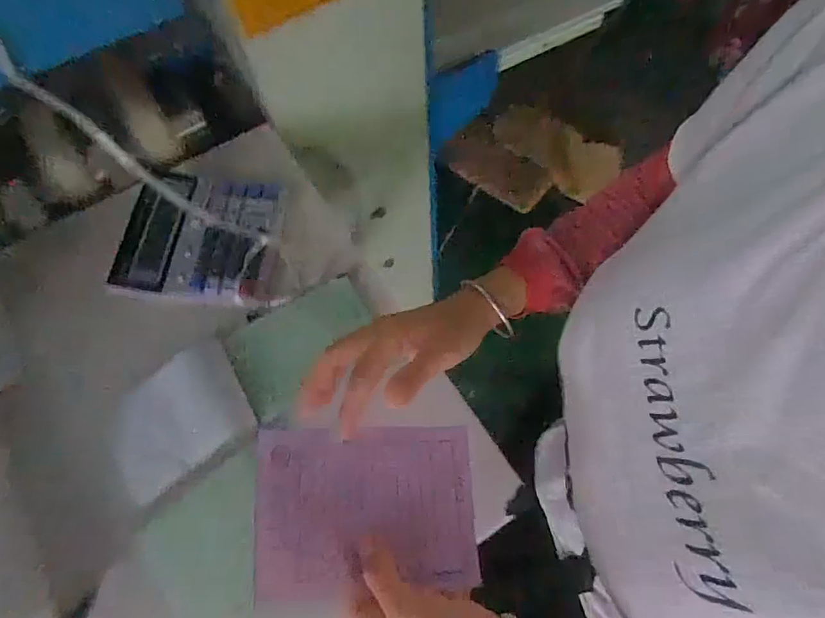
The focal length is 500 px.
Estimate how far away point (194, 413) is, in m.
0.487
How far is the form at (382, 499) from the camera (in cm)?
33.4
